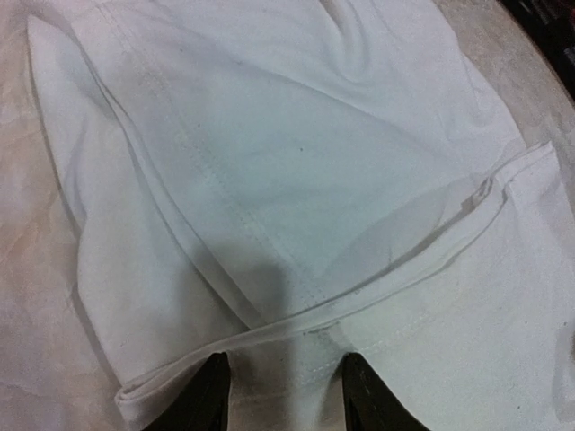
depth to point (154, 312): 0.094 m
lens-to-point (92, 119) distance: 0.107 m
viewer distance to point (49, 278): 0.096 m
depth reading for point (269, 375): 0.096 m
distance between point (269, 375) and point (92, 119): 0.122 m
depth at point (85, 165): 0.102 m
